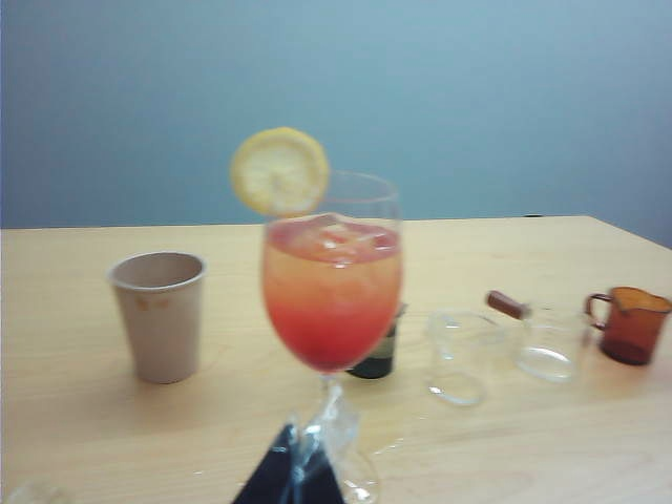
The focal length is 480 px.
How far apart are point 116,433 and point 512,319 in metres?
0.413

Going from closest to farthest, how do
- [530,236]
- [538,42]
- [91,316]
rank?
[91,316], [530,236], [538,42]

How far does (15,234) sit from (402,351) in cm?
58.8

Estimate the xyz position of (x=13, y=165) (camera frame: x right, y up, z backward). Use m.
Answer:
(-0.508, 0.135, -0.732)

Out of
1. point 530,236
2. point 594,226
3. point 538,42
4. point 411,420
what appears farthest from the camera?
point 538,42

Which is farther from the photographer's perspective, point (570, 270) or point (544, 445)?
point (570, 270)

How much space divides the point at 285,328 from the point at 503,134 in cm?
96.5

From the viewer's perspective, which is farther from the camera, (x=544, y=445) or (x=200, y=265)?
(x=200, y=265)

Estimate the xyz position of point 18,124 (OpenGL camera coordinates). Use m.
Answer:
(-0.498, 0.197, -0.729)

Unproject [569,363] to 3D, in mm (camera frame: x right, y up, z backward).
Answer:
(220, -108, -470)

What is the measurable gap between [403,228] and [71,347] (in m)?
0.515

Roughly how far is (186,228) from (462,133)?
62.2cm

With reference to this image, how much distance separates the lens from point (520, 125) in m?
1.078

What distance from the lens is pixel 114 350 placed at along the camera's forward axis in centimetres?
44.1

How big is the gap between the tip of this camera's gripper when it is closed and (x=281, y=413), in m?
0.297

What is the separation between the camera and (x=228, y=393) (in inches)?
15.54

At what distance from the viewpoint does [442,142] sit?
1.035 m

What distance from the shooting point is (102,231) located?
724 mm

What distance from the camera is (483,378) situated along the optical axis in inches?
17.25

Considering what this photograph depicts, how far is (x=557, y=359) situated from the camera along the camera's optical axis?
0.475 metres

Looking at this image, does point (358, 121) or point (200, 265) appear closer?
point (200, 265)

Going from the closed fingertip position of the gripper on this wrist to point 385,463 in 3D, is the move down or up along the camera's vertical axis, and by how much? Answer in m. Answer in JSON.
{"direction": "down", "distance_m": 0.110}

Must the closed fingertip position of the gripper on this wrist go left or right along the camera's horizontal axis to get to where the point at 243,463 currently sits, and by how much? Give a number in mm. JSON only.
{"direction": "left", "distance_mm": 60}

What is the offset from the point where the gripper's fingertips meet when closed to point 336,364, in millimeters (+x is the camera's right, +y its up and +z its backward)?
(5, -21, -158)

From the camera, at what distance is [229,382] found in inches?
16.01

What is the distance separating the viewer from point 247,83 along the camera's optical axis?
86.1cm
